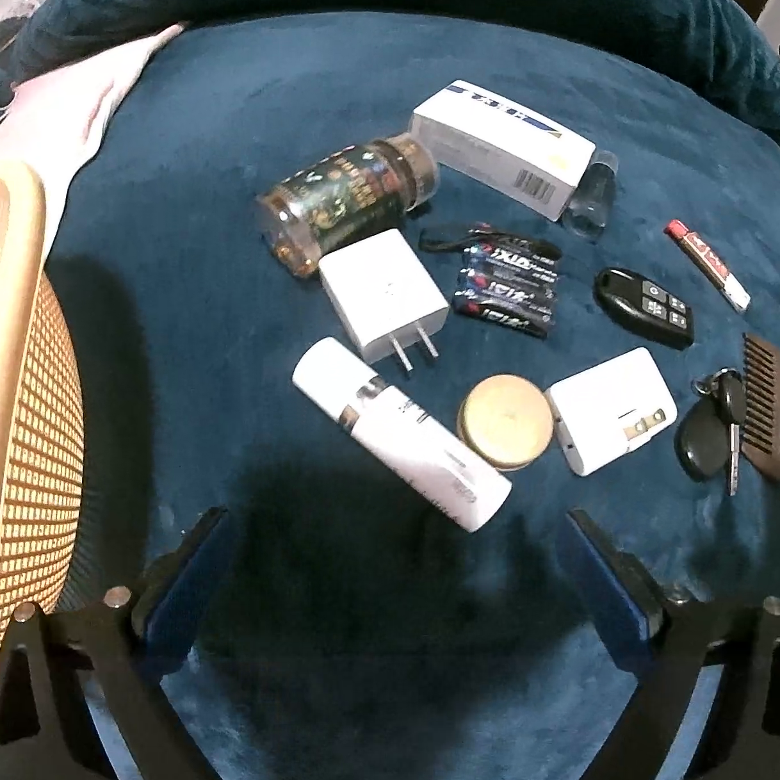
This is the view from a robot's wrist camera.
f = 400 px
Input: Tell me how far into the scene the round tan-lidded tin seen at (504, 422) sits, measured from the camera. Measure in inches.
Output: Depth: 6 in.
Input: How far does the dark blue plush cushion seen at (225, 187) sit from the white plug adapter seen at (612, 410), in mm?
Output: About 246 mm, straight-line.
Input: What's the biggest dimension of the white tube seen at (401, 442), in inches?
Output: Estimated 4 in.
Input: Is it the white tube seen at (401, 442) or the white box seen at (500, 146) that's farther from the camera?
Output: Looks like the white box.
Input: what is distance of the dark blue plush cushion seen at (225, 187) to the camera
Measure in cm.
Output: The dark blue plush cushion seen at (225, 187) sits about 20 cm away.
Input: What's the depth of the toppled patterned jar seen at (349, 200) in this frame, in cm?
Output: Maybe 15 cm.
